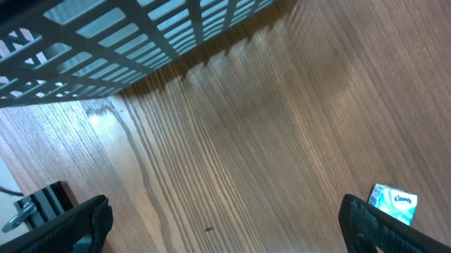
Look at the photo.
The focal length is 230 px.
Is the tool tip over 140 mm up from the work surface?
Yep.
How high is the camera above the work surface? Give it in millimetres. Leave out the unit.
343
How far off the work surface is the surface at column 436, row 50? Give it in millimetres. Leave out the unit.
0
